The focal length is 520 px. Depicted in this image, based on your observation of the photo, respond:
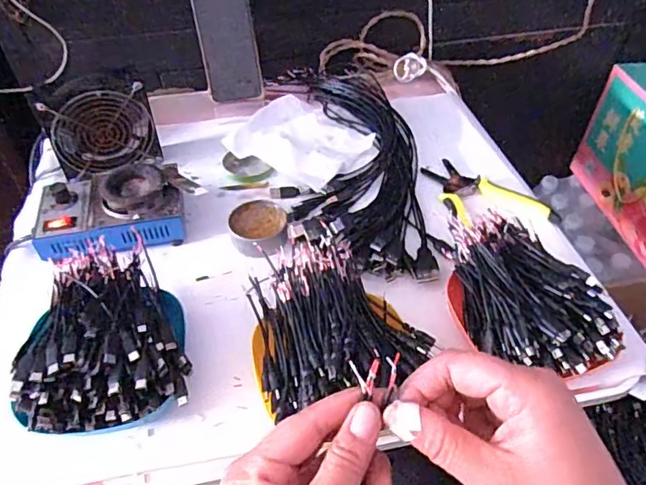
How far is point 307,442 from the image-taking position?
25.4 cm

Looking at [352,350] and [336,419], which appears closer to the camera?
[336,419]

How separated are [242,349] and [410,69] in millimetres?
519

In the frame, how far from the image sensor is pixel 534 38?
0.828 metres

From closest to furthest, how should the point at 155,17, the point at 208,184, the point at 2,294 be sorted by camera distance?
the point at 2,294 < the point at 208,184 < the point at 155,17

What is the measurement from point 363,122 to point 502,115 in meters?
0.488

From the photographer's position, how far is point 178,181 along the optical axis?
1.887ft

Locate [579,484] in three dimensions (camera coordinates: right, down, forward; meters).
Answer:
(0.113, 0.106, 0.228)

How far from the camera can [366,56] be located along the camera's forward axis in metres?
0.794

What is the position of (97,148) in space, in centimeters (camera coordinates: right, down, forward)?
(-27.4, -11.4, 62.9)

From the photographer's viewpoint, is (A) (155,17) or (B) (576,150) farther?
(B) (576,150)

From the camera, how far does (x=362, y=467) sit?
246 millimetres

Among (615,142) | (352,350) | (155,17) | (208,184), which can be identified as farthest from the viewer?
(615,142)

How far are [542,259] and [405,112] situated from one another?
35.0cm

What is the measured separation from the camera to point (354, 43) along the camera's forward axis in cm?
78.7

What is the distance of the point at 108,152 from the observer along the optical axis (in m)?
0.637

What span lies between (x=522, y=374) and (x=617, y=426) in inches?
20.60

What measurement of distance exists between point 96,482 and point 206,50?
570mm

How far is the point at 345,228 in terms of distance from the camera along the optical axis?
1.771 ft

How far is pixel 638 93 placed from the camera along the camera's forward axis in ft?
2.879

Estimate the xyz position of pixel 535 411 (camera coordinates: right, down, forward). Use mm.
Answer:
(96, 76, 234)

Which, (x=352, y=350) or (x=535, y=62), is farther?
(x=535, y=62)

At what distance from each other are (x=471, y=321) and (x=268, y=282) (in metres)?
0.190
